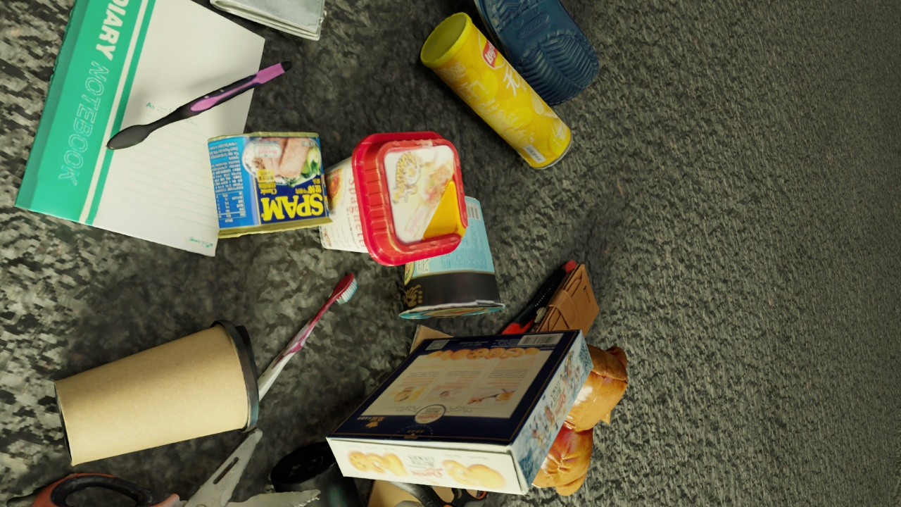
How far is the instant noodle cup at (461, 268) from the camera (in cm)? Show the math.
Edge pixels: (465, 197), (465, 315)
Actual size parallel to the image plane ≈ 12.7 cm
Apparent size = 315 - 197 = 118 px
Focal length ≈ 650 px
Distance from the camera = focal length × actual size / apparent size = 650 × 12.7 / 118 = 70.0 cm
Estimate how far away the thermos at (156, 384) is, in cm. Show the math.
Edge pixels: (59, 412), (256, 369)
Actual size parallel to the image plane ≈ 15.4 cm
Apparent size = √((256 - 59)² + (412 - 369)²) = 202 px
Distance from the camera = focal length × actual size / apparent size = 650 × 15.4 / 202 = 49.6 cm
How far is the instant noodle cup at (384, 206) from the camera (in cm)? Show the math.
Edge pixels: (319, 227), (467, 226)
Actual size parallel to the image plane ≈ 14.0 cm
Apparent size = √((467 - 319)² + (227 - 226)²) = 148 px
Distance from the camera = focal length × actual size / apparent size = 650 × 14.0 / 148 = 61.5 cm
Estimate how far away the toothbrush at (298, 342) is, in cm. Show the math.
Edge pixels: (355, 278), (258, 392)
Actual size parallel to the image plane ≈ 14.1 cm
Apparent size = √((355 - 258)² + (392 - 278)²) = 150 px
Distance from the camera = focal length × actual size / apparent size = 650 × 14.1 / 150 = 61.1 cm
